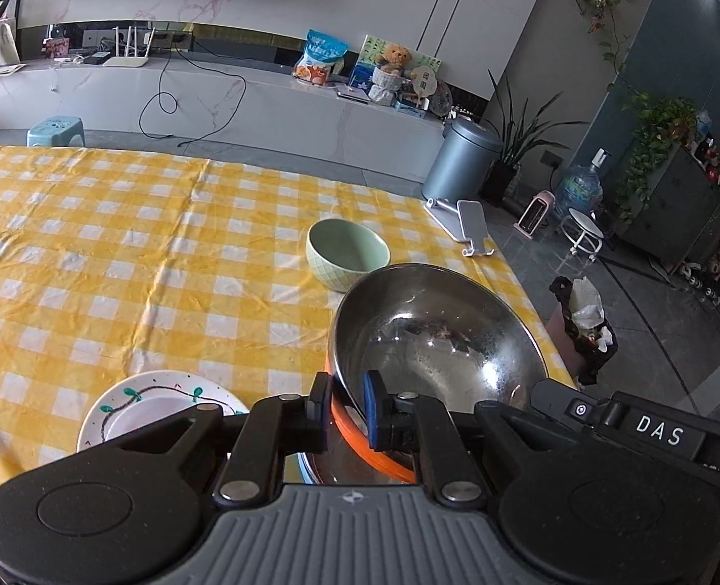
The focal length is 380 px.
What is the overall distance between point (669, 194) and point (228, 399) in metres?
2.888

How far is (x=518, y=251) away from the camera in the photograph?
5.182 feet

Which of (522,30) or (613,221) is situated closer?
(522,30)

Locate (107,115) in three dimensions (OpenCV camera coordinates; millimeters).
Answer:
(-1040, -733, 1180)

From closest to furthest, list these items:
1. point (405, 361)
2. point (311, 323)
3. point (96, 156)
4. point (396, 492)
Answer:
point (396, 492) → point (405, 361) → point (311, 323) → point (96, 156)

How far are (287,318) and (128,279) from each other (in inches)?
6.78

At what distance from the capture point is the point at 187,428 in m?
0.082

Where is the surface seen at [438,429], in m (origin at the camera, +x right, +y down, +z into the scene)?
(0.019, 0.032, 0.084)

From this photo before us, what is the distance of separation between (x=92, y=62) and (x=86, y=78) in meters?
0.095

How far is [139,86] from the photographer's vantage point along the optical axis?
1.147 m

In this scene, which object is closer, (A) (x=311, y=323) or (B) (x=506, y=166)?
(A) (x=311, y=323)

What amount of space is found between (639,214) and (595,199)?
52.3 centimetres

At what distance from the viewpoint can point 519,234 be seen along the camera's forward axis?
172.3cm

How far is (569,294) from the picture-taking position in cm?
92.2

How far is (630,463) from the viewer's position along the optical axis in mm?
59

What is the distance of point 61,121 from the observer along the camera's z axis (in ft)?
3.132

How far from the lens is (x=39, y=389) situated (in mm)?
219

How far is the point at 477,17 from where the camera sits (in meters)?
1.369

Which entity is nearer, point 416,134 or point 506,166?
point 416,134

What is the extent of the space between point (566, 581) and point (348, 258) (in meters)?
0.421

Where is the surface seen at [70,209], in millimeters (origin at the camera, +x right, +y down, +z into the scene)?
(-368, -106, 369)

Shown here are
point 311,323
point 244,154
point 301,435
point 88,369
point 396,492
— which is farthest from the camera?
point 244,154

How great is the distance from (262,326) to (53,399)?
21.0cm
